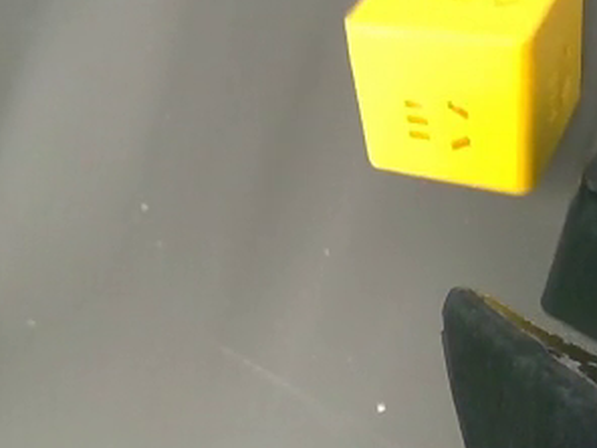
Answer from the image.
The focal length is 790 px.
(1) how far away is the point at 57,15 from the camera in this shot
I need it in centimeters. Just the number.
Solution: 42.7
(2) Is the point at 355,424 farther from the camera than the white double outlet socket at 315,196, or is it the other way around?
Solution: no white double outlet socket visible
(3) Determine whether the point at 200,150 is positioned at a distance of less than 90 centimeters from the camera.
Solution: yes
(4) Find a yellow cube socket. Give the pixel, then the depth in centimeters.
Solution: 468,61, 23.8 centimeters
